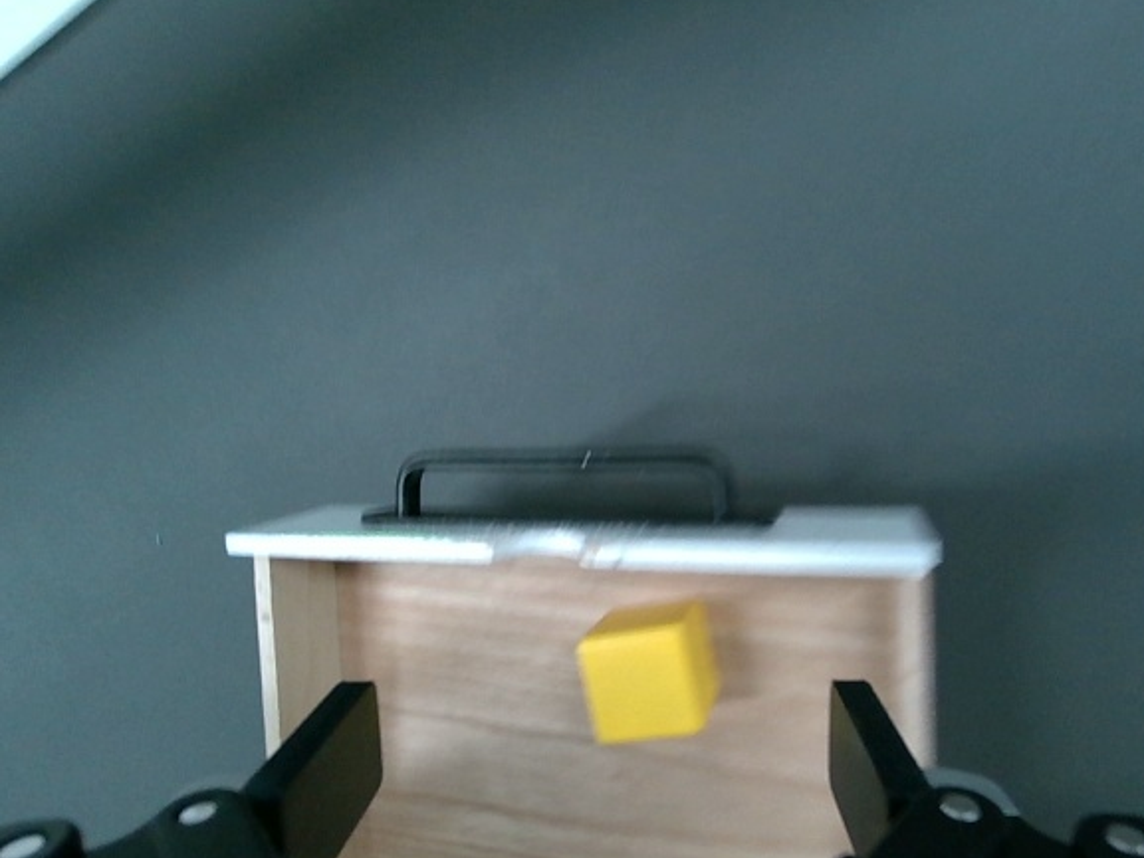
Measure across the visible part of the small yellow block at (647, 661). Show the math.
Real span ≈ 5.8 cm
Endpoints: (640, 606), (657, 738)
Apparent span = √((657 - 640)² + (738 - 606)²) = 133 px
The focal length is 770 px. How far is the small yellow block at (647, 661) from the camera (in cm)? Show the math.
Distance = focal length × real span / apparent span = 770 × 5.8 / 133 = 33.6 cm
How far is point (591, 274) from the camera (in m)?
0.463
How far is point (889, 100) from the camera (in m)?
0.416
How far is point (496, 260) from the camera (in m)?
0.474
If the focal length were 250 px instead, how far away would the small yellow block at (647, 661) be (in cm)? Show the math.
Distance = focal length × real span / apparent span = 250 × 5.8 / 133 = 10.9 cm
